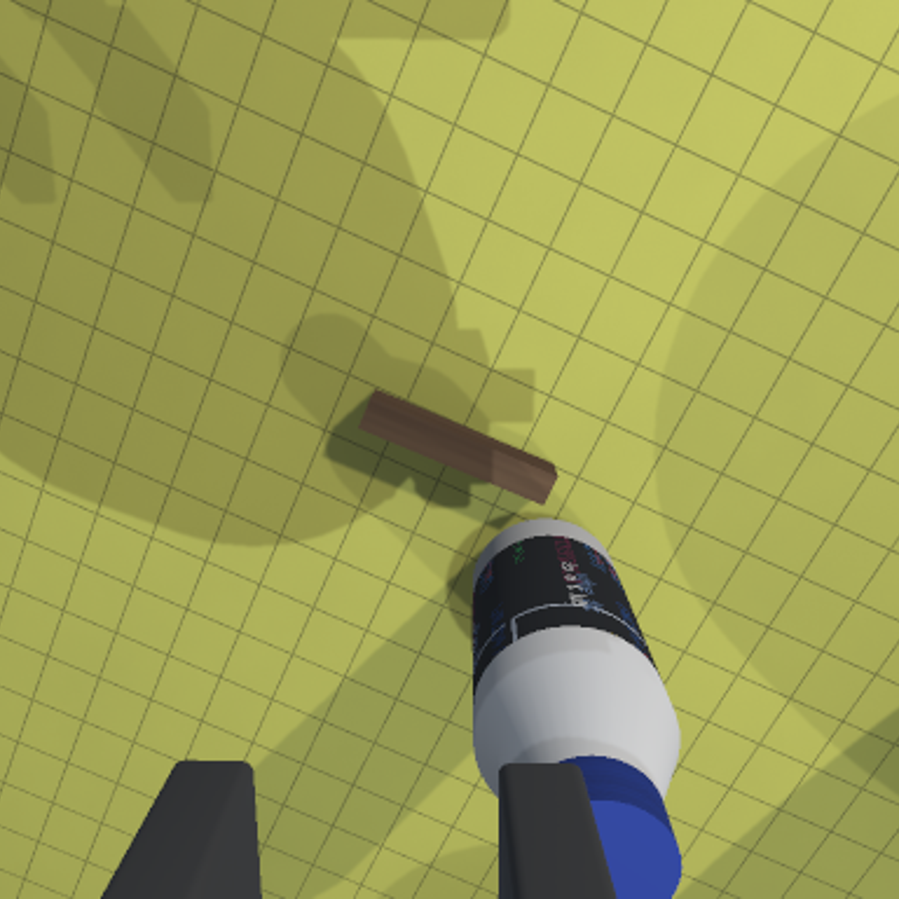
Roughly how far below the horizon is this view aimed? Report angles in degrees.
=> 74
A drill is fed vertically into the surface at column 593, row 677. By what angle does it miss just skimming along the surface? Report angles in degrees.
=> 24
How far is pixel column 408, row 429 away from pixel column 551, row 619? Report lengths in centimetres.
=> 8
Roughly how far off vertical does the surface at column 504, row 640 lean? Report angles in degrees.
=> 0
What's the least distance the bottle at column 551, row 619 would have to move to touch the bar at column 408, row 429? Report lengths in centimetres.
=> 1
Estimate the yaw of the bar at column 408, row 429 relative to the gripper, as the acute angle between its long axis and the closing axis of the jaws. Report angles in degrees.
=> 24
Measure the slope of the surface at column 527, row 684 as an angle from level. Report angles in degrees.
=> 66
